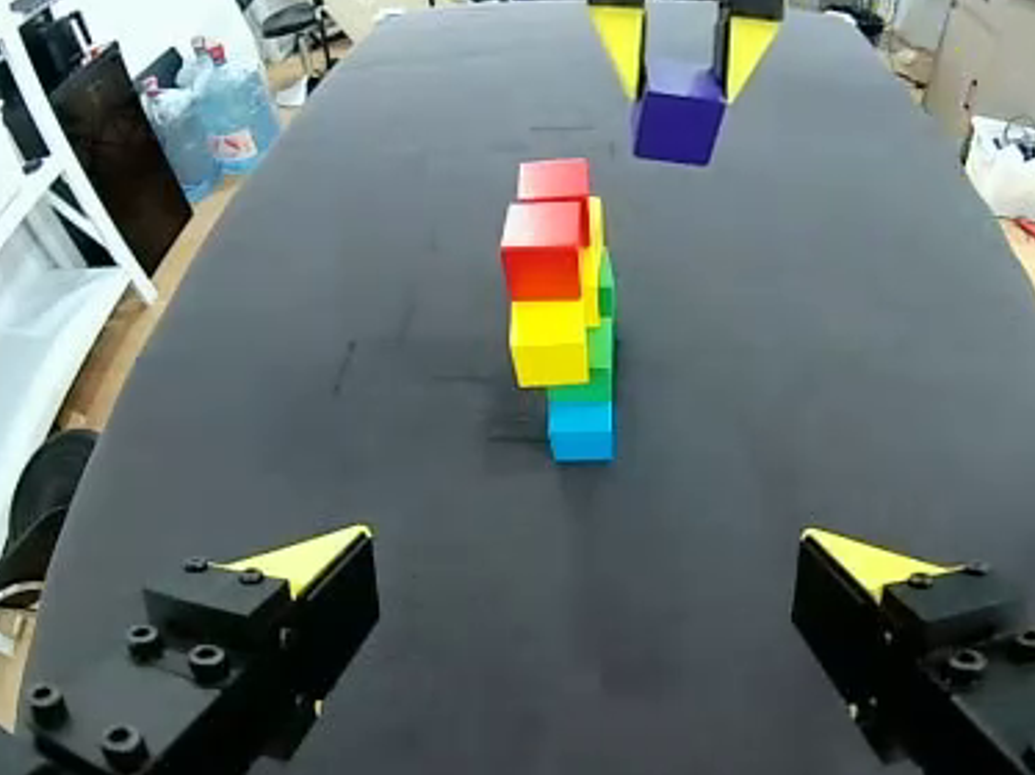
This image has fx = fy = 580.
If y counts upward from the bottom of the image, does max(y of the red cube @ (541,236), y of the purple cube @ (682,103)) equal the y of the red cube @ (541,236)? Format: JSON
Answer: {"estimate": "no"}
Counting pixel rows from the top of the image, which of the yellow cube @ (546,333) or the purple cube @ (682,103) has the lower row index? Format: JSON
Answer: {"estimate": "the purple cube"}
Suppose the image is a map with north at the bottom. Is the red cube @ (541,236) north of the blue cube @ (576,422)? Format: JSON
Answer: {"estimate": "no"}
